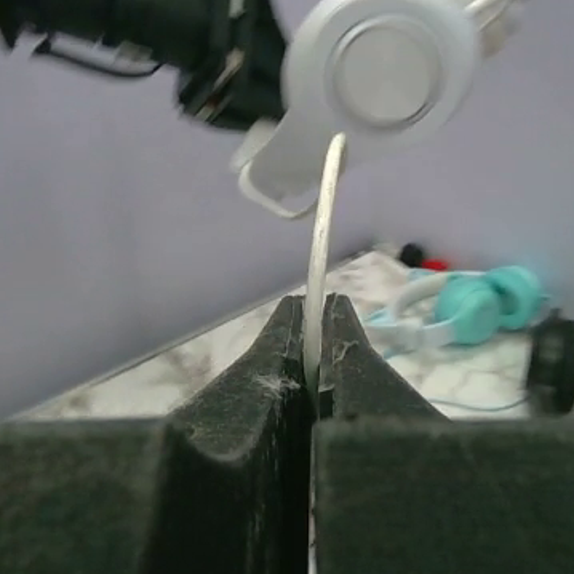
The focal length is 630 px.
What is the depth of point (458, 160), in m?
0.841
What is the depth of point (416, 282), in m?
0.867
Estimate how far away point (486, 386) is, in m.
0.727
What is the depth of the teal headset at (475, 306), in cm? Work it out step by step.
Actual size ≈ 21.7 cm
Edges: (370, 317), (544, 300)
Size in pixels = √((544 - 370)² + (317 - 300)²) = 175 px
Depth = focal length × actual size / size in pixels = 630 × 21.7 / 175 = 78.1 cm
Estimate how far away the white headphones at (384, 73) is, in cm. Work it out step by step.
Actual size ≈ 7.0 cm
Edges: (322, 2), (433, 129)
Size in pixels = √((433 - 322)² + (129 - 2)²) = 169 px
Depth = focal length × actual size / size in pixels = 630 × 7.0 / 169 = 26.1 cm
